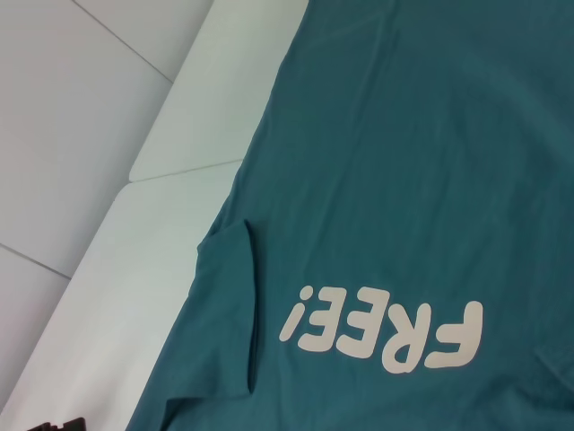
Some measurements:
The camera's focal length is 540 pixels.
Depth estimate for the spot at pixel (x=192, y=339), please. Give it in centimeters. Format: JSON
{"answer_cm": 54.1}
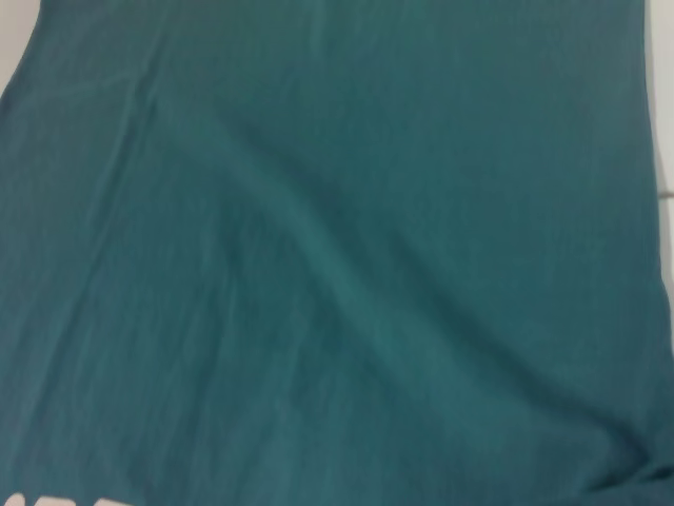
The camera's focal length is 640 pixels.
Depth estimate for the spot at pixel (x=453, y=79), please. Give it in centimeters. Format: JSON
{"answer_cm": 39.8}
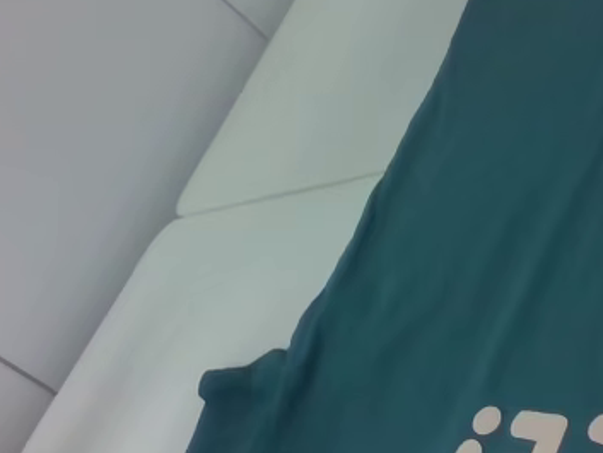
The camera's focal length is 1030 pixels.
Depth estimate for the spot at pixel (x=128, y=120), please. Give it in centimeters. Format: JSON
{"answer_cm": 96.3}
